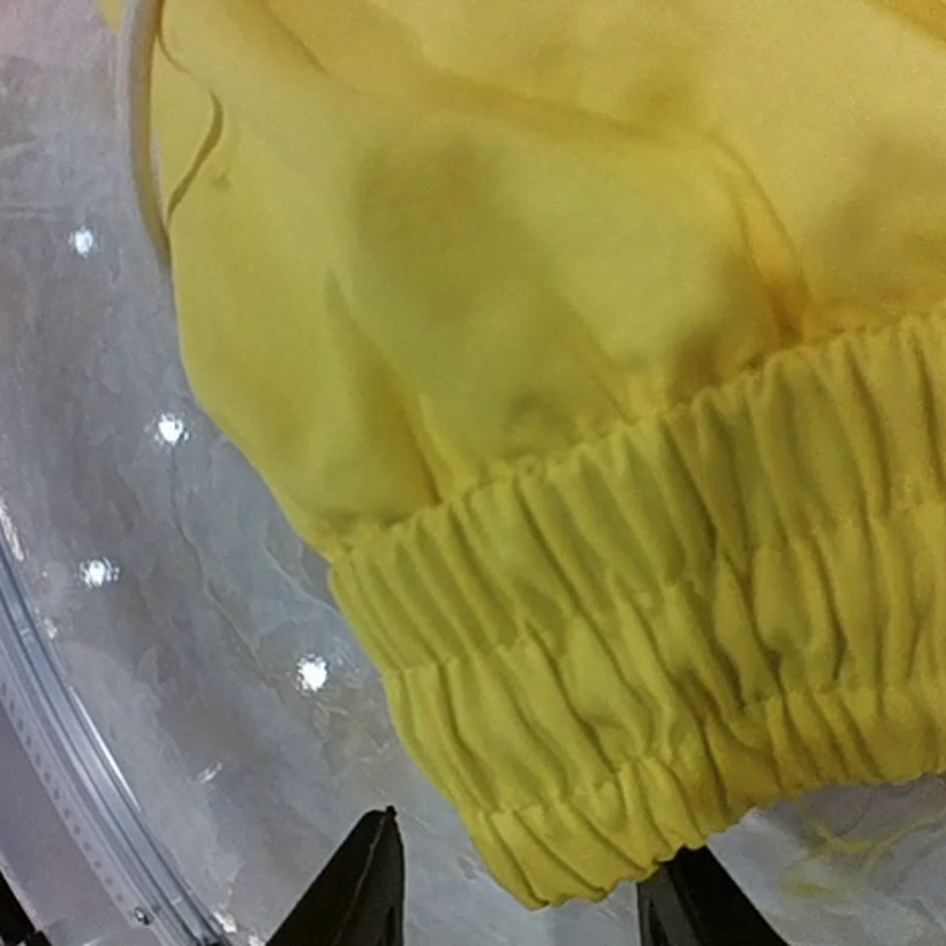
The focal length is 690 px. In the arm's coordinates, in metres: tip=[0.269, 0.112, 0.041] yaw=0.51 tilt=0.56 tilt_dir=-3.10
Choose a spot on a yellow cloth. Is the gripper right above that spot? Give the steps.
Yellow cloth: at (685, 356)
Where the gripper would land: (610, 734)
Offset right in the image ~ 0.025 m
Offset up in the image ~ 0.069 m
Image right, in the arm's axes = (cos(yaw), sin(yaw)) = (cos(0.51), sin(0.51)) = (0.873, 0.488)
Image up, in the arm's axes = (-sin(yaw), cos(yaw)) = (-0.488, 0.873)
Move = offset right * image right + offset up * image up = 0.025 * (0.873, 0.488) + 0.069 * (-0.488, 0.873) = (-0.012, 0.072) m
Goal = tip + move = (0.269, 0.112) + (-0.012, 0.072) = (0.257, 0.184) m
Distance to move = sqrt((-0.012)**2 + 0.072**2) = 0.073 m
Lined up (within 0.02 m)? 0.073 >= 0.02, so no
